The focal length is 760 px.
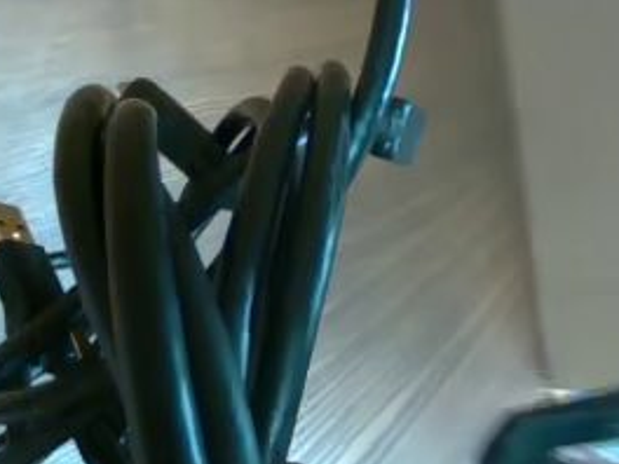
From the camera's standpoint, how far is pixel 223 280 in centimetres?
8.3

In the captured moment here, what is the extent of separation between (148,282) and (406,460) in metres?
0.582

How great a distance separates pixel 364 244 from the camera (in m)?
0.568

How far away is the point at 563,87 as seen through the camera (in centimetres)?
83.2

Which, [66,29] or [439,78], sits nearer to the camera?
[66,29]

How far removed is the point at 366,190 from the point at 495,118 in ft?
0.966

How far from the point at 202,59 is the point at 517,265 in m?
0.539

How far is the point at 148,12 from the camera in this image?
381 millimetres

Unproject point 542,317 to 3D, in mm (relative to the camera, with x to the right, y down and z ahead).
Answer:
(271, 101, 924)

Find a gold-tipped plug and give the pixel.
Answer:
(3, 230)

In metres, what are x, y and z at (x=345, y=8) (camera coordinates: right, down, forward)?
(0.025, -0.161, 0.553)

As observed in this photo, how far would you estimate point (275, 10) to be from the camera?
0.477 m

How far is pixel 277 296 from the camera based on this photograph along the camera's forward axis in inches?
3.40

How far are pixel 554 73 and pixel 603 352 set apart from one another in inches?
12.74

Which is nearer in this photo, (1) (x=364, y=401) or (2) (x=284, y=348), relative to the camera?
(2) (x=284, y=348)

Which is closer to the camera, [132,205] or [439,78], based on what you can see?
[132,205]

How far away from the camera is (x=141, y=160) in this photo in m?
0.080

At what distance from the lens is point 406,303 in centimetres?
62.3
